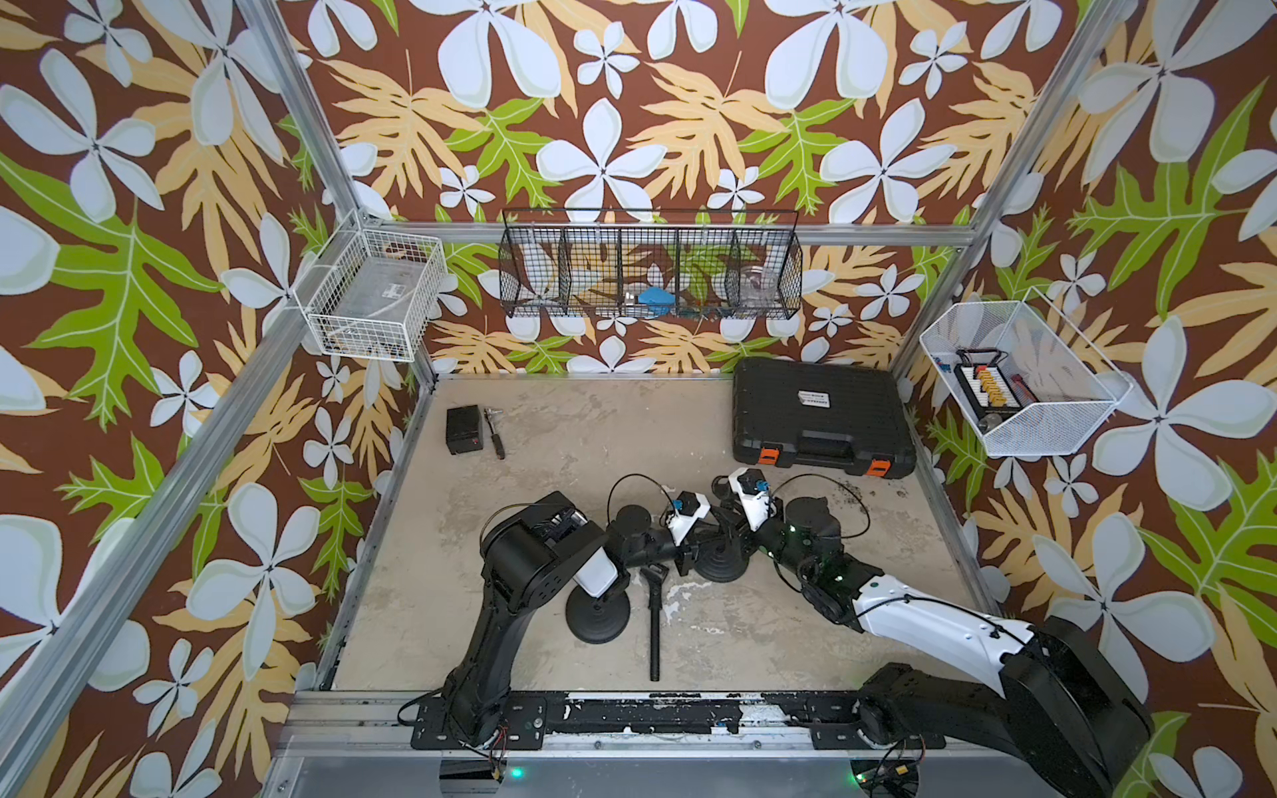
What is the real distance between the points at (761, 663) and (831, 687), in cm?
11.3
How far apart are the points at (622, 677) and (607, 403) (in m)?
0.60
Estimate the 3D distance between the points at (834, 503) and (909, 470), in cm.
17.0
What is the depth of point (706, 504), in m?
0.81
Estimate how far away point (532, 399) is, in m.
1.19
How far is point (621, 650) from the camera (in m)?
0.83
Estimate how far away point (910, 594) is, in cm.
57.3
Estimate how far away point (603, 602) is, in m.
0.77
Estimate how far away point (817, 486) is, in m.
1.03
